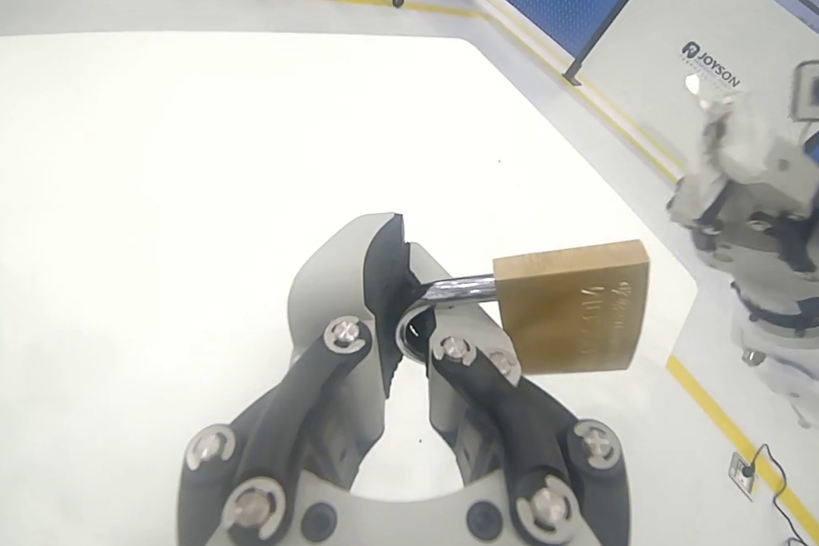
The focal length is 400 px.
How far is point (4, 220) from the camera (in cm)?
23.5
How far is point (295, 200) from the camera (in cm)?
34.6
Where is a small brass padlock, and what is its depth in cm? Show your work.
Location: (572, 309)
Edge pixels: (502, 321), (645, 302)
Size in the image = √((645 − 502)² + (321 − 302)²) = 144 px
Physical size ≈ 3.8 cm
Depth = focal length × physical size ÷ size in the image = 400 × 3.8 ÷ 144 = 10.6 cm
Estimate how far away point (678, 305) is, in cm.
54.9
